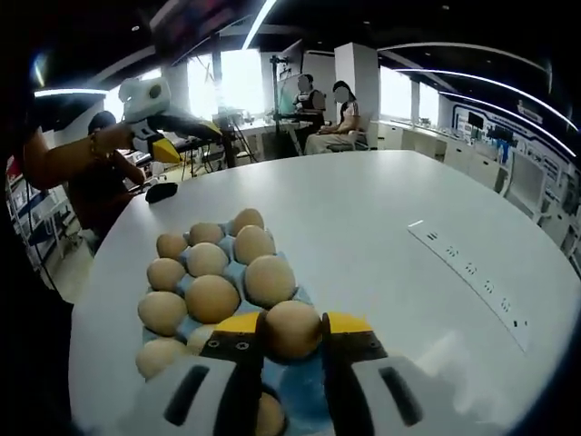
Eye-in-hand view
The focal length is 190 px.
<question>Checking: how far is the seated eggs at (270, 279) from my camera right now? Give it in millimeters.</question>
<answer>about 139 millimeters</answer>
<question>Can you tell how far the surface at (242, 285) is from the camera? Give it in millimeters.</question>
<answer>about 150 millimeters</answer>
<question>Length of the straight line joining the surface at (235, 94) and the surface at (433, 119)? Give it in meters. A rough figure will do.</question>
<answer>about 6.24 meters</answer>
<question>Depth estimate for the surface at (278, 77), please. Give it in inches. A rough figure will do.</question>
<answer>about 57 inches</answer>
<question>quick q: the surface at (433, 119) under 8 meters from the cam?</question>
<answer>yes</answer>
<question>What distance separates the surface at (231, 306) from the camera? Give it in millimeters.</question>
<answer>about 125 millimeters</answer>
